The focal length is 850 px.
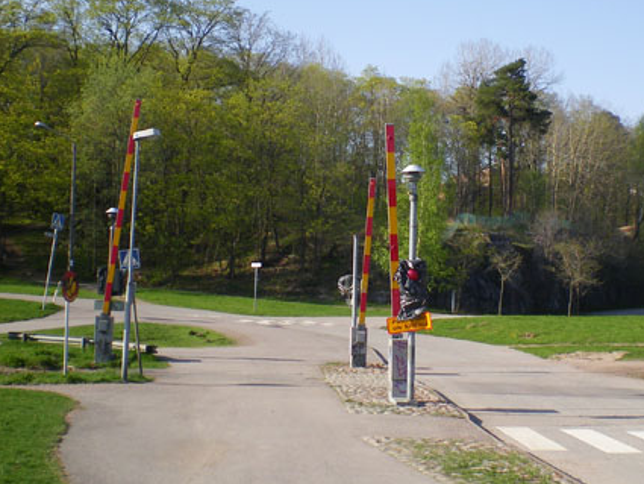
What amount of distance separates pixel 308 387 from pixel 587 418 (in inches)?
235

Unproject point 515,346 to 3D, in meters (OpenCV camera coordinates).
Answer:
(7.15, 3.87, 30.72)

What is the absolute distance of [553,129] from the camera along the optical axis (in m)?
70.6

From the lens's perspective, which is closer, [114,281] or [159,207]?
[114,281]

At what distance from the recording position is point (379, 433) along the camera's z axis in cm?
1257

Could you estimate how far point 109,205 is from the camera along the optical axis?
57.5 metres

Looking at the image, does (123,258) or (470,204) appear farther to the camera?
(470,204)

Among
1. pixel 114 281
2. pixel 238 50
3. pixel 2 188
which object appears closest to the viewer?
pixel 114 281

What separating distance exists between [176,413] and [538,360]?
602 inches

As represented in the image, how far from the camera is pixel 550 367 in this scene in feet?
78.9

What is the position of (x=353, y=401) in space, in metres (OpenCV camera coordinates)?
(0.61, 2.94, 15.80)

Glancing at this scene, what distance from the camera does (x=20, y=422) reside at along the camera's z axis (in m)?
12.0

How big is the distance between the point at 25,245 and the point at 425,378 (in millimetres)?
49124

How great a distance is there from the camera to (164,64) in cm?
6379

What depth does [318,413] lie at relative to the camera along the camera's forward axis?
14.3 metres

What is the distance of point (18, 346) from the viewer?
24.0 meters

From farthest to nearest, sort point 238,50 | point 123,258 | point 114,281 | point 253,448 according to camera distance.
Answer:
1. point 238,50
2. point 123,258
3. point 114,281
4. point 253,448

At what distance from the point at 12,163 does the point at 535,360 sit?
37.8m

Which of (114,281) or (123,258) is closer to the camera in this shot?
(114,281)

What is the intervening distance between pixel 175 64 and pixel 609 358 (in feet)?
155

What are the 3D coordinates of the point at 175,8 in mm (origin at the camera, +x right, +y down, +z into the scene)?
(-10798, -17416, 64859)

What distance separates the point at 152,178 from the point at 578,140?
114 ft

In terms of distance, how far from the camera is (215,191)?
57.9 m
